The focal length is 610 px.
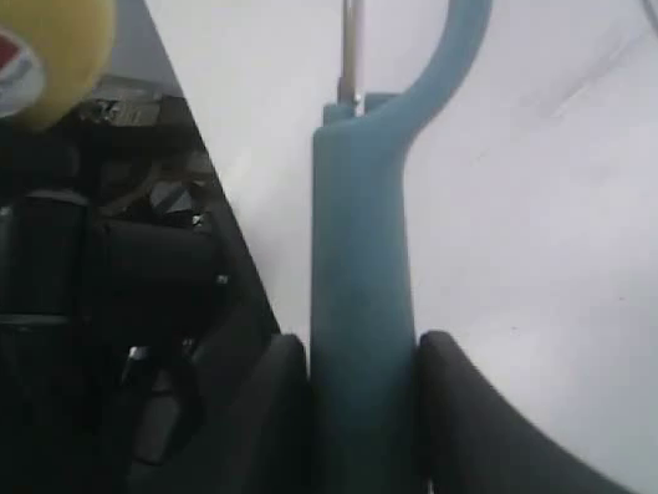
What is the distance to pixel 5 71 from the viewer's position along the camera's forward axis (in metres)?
0.100

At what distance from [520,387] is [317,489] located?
0.205 meters

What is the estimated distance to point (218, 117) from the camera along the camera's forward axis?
55.6cm

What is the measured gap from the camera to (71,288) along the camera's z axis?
0.426 m

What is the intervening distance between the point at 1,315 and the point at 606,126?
0.369m

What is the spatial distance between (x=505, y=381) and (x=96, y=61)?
8.24 inches

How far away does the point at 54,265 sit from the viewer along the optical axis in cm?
41.9

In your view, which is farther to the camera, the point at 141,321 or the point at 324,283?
the point at 141,321

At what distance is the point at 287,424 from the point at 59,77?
0.071m

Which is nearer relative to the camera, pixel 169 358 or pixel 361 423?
pixel 361 423

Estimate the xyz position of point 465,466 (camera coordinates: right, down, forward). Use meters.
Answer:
(0.016, 0.026, 0.074)

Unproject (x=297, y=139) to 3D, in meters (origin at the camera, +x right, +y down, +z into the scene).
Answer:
(-0.022, -0.077, 0.436)

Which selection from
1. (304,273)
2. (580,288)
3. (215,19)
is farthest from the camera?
(215,19)

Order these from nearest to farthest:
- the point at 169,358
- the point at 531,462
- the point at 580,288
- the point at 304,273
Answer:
1. the point at 531,462
2. the point at 580,288
3. the point at 304,273
4. the point at 169,358

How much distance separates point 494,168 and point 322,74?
181 millimetres

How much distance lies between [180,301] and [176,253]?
0.037 meters

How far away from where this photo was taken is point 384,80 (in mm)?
364

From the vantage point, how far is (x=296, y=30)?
1.524 ft

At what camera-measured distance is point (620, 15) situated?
24.4 centimetres

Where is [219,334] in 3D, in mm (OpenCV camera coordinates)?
(-83, 66, 476)

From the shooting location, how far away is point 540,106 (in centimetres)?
26.9

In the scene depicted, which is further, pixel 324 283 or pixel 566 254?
pixel 566 254

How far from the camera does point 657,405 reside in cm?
21.2
